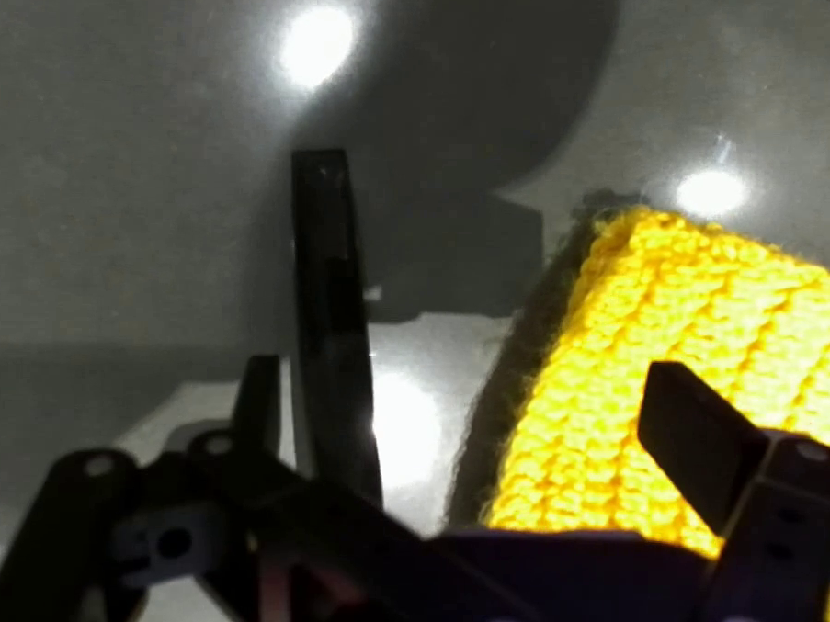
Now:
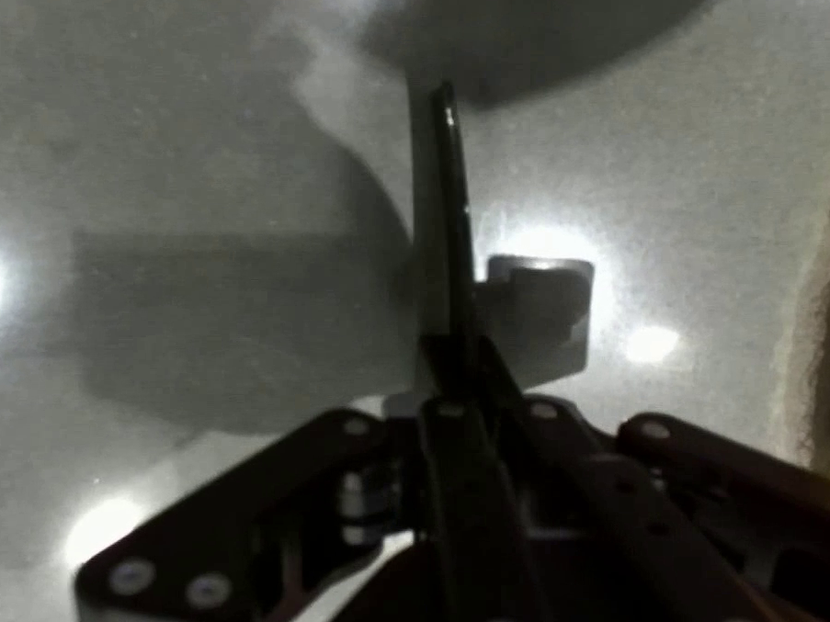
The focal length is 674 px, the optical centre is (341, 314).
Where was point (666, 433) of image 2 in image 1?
on the gripper
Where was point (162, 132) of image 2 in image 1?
out of view
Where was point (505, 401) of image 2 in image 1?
on the gripper
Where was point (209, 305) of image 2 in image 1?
out of view
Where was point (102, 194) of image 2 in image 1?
out of view
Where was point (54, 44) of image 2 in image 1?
out of view
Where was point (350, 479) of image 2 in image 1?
on the gripper
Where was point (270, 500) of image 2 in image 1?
on the gripper
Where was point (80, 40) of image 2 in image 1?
out of view
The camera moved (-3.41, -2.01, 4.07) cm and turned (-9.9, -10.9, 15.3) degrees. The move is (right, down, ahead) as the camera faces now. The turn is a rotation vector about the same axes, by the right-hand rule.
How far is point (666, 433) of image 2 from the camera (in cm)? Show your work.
Match in image 1: it moves with the camera, so can't triangulate
Estimated depth ≈ 11.8 cm
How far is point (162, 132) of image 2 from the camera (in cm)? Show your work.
Match in image 1: out of view, so can't triangulate
Estimated depth ≈ 15.7 cm
